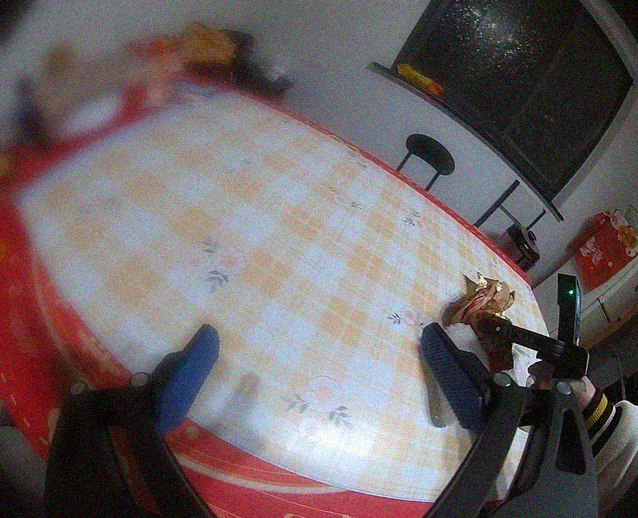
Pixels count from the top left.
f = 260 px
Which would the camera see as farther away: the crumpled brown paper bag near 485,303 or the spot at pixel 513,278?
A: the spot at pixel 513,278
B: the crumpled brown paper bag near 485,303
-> A
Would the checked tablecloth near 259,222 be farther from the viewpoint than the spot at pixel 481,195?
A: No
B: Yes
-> A
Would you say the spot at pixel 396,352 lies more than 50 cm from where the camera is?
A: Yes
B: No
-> B
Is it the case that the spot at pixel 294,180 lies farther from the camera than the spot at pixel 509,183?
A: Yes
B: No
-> B
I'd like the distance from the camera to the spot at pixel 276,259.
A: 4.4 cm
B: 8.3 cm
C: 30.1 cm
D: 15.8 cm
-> C
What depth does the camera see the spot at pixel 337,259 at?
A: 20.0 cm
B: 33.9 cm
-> B
